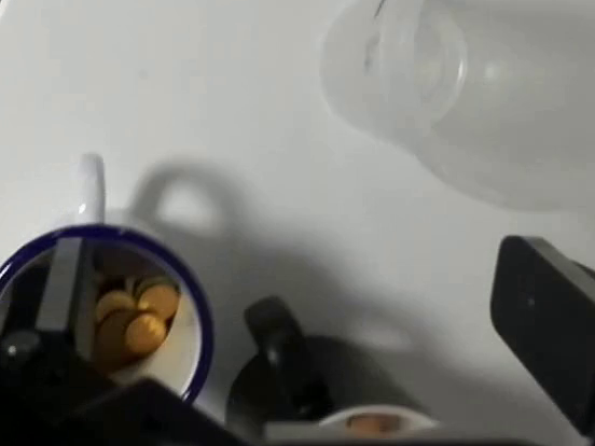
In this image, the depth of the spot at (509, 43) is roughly 391 millimeters.
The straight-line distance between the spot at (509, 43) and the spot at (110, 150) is 205 millimeters.
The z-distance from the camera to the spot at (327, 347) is 371 millimeters.
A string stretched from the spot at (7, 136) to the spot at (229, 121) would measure 108 millimeters.
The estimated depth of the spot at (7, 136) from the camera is 333 millimeters.
